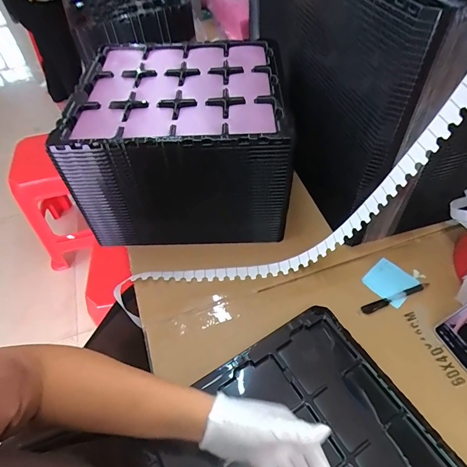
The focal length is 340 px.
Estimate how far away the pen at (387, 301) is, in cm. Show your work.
Opposite edges: (361, 312), (428, 285)
Actual span parallel to the image plane ≈ 12.4 cm
Span in the image = √((428 - 361)² + (312 - 285)²) = 72 px
Depth = focal length × actual span / span in the image = 340 × 12.4 / 72 = 58.6 cm
